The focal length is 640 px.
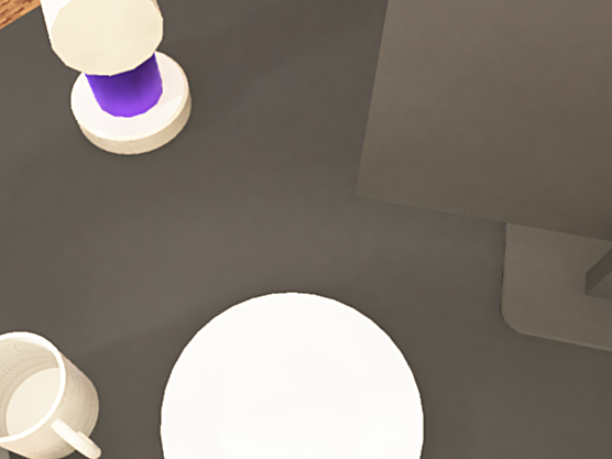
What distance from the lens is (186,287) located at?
26.59 inches

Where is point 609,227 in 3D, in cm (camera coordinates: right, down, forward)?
(27.8, -0.2, 60.2)

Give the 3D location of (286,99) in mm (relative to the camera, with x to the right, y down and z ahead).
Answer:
(-25, -162, 797)

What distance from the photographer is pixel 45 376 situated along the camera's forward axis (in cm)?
62.2

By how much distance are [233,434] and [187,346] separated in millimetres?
96

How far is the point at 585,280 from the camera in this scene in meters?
0.68

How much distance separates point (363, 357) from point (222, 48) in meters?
0.45

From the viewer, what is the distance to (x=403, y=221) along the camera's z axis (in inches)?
28.30

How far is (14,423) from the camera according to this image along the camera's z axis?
600 millimetres

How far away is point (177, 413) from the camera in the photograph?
0.60 metres

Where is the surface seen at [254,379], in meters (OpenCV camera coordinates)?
(-0.051, 0.148, 0.627)

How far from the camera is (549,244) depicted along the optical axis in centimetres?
69.8

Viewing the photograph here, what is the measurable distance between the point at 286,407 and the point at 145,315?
177 millimetres

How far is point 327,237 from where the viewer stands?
70.8cm

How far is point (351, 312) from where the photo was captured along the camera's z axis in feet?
2.11
